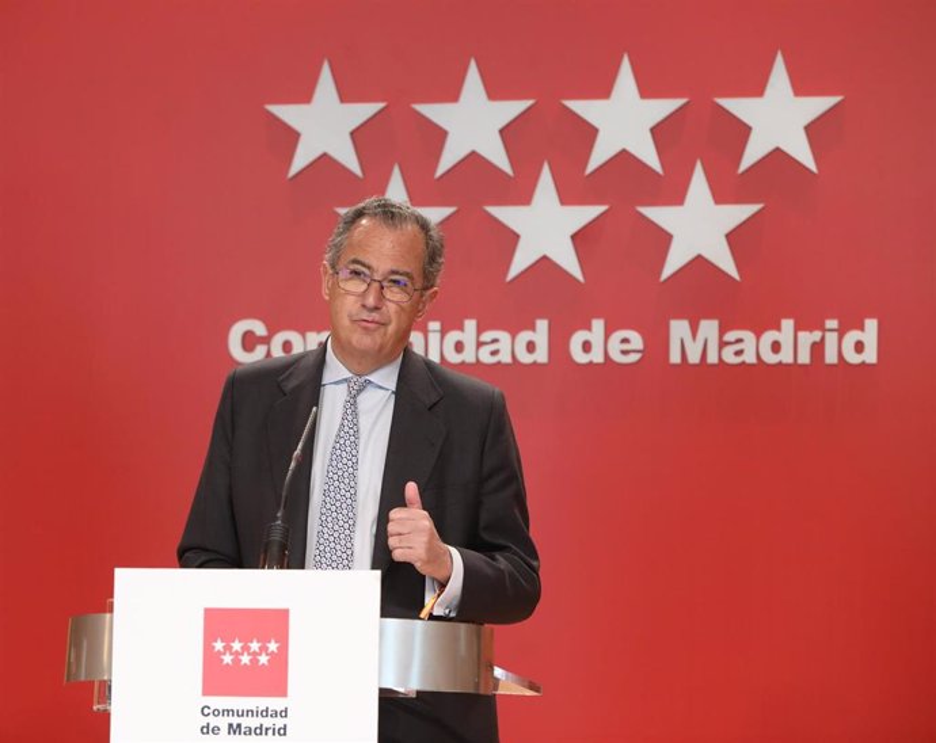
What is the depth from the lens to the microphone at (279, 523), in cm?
590.4
